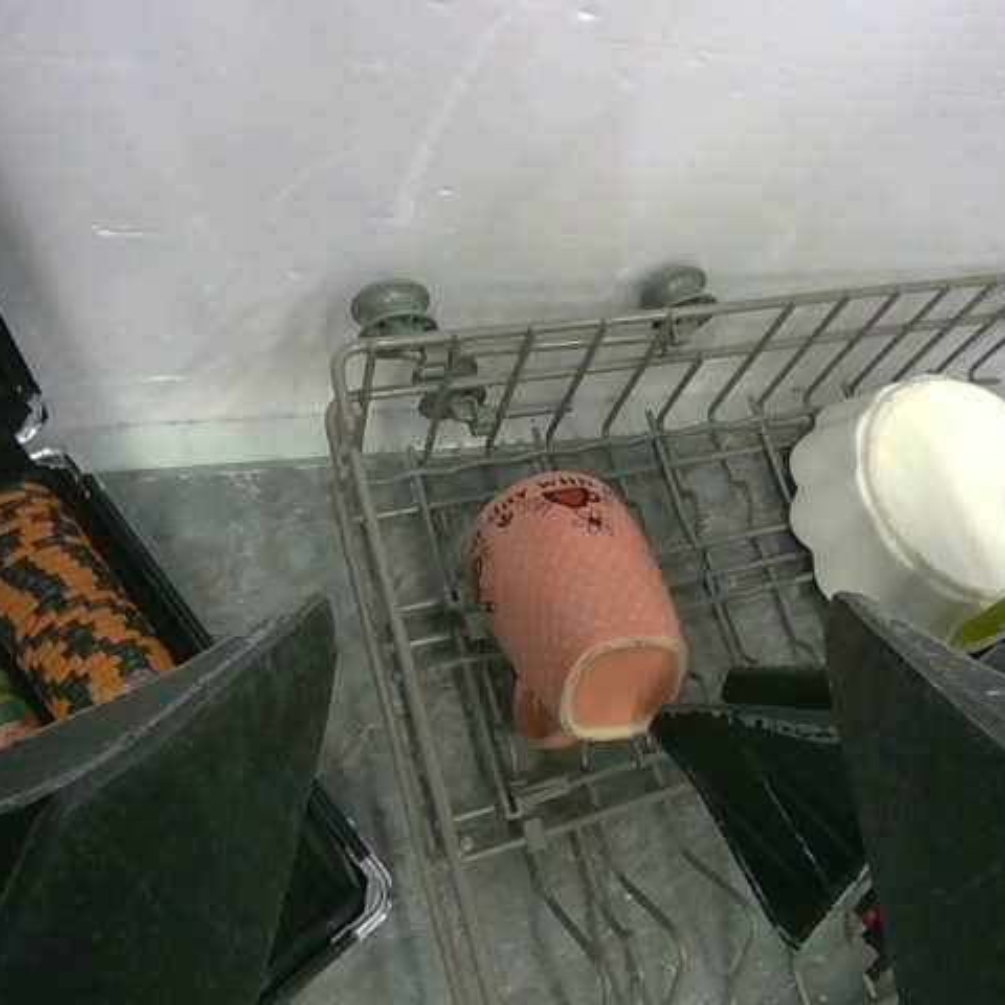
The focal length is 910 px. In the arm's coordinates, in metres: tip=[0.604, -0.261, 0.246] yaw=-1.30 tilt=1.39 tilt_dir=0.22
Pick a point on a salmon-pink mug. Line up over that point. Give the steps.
Salmon-pink mug: pixel (568, 581)
Going straight down, the gripper lands at: (428, 829)
Error right in the picture ≈ 0.031 m
Error up in the picture ≈ 0.067 m
Picture right, in the arm's axes = (cos(yaw), sin(yaw)) = (cos(-1.30), sin(-1.30)) = (0.267, -0.964)
Picture up, in the arm's axes = (-sin(yaw), cos(yaw)) = (0.964, 0.267)
Move = error right · picture right + error up · picture up = 0.031 · (0.267, -0.964) + 0.067 · (0.964, 0.267) = (0.073, -0.012) m
Target = tip + move = (0.604, -0.261) + (0.073, -0.012) = (0.677, -0.273) m
Length of the move = √(0.073² + (-0.012)²) = 0.074 m
Lined up already (within 0.02 m)? 0.074 ≥ 0.02, so no
